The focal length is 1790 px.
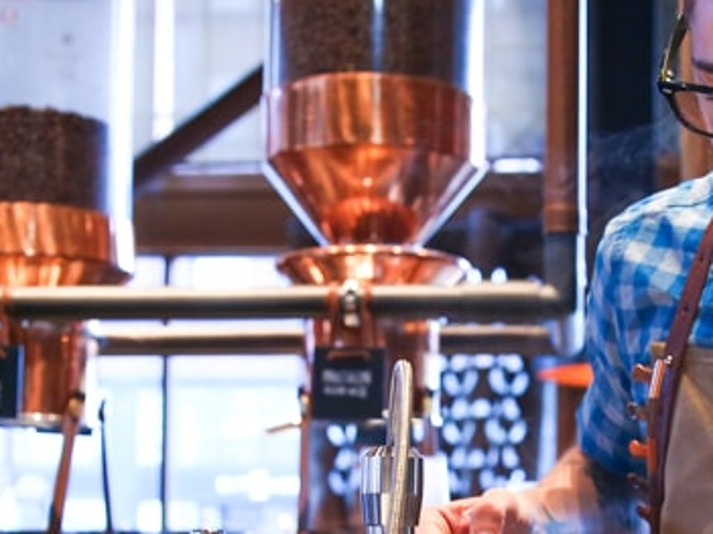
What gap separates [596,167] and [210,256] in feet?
14.3

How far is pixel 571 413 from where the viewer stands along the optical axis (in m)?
5.39

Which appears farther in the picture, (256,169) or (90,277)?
(256,169)

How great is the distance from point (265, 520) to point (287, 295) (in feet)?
21.3

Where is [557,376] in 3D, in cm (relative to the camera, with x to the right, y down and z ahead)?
(41, 22, 364)

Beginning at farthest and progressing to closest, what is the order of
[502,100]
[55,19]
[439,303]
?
[502,100] > [55,19] > [439,303]

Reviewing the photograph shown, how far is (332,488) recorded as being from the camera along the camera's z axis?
196cm

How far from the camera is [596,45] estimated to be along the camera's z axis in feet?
24.3

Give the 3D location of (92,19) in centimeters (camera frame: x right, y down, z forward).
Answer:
(-32, -30, 222)

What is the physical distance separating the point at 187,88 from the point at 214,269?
92 centimetres

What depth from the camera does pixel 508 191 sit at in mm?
7043

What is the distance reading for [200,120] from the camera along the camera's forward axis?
23.0 feet

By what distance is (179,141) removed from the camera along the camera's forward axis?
7.04 metres

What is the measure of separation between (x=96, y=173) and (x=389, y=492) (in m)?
1.21

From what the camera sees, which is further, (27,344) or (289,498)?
(289,498)

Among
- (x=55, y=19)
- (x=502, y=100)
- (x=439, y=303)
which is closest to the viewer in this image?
(x=439, y=303)

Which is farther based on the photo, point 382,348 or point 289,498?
point 289,498

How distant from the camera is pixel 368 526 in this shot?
41.1 inches

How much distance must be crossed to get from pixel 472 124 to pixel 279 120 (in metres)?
0.22

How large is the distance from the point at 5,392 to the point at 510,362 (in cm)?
536

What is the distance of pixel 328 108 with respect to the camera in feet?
6.41

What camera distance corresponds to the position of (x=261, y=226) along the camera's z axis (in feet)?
25.8

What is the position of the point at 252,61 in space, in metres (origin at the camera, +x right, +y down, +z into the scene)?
(-0.48, -0.96, 8.52)
